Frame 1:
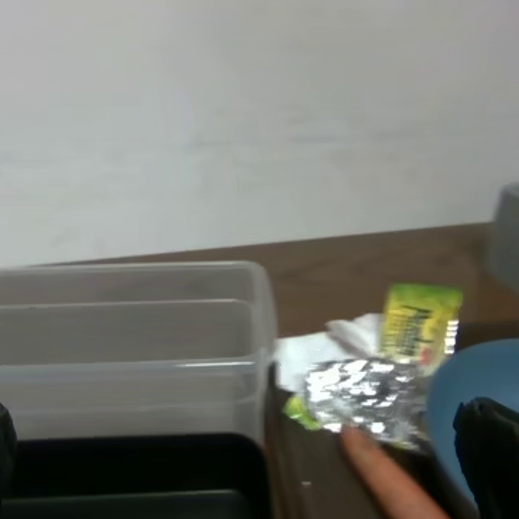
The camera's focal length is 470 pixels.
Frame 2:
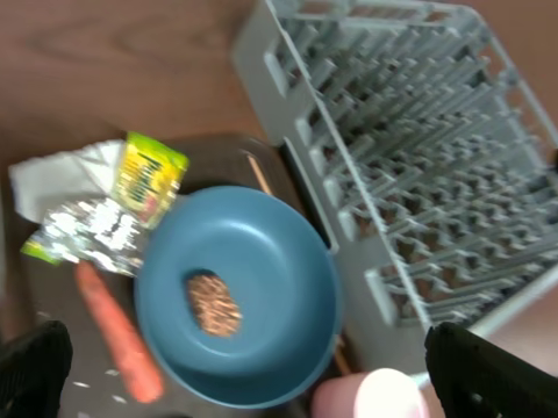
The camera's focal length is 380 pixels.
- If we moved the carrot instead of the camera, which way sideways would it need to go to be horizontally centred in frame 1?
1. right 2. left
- 2.
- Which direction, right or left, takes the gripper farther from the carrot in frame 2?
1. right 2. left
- 1.
